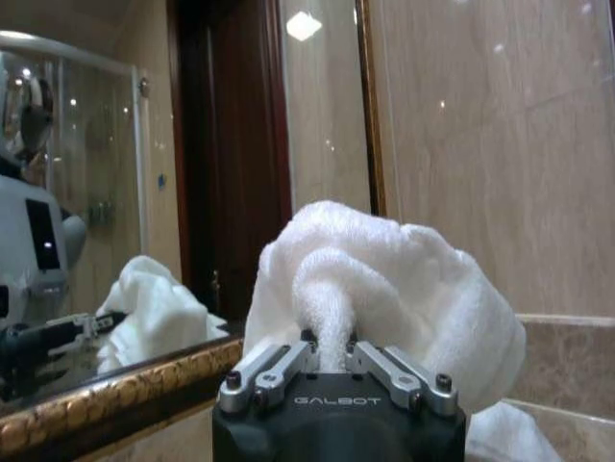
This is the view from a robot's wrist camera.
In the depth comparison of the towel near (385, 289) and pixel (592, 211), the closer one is the towel near (385, 289).
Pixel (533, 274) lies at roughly fifty-seven centimetres from the camera.
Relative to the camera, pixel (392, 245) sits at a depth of twenty-one centimetres.
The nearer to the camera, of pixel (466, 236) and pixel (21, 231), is pixel (466, 236).
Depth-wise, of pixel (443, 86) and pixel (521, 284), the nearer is pixel (521, 284).
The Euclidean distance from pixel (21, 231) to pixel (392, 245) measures ninety-five centimetres.
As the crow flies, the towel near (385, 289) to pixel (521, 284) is fifty-three centimetres.
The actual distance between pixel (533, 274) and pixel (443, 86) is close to thirty-five centimetres.
